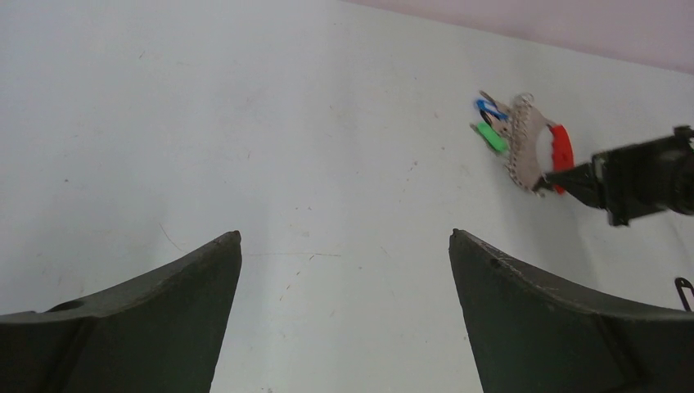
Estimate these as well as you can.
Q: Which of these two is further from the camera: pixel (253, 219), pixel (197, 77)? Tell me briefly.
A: Probably pixel (197, 77).
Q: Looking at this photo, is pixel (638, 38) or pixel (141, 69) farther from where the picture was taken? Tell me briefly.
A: Pixel (638, 38), by depth.
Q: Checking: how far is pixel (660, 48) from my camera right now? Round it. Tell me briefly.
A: Estimated at 24 inches.
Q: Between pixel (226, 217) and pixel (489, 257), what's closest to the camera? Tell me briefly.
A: I'd say pixel (489, 257).
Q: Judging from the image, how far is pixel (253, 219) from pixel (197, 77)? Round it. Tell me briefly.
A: Around 7 inches.
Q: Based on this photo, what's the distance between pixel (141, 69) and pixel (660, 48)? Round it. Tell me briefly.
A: My estimate is 32 inches.
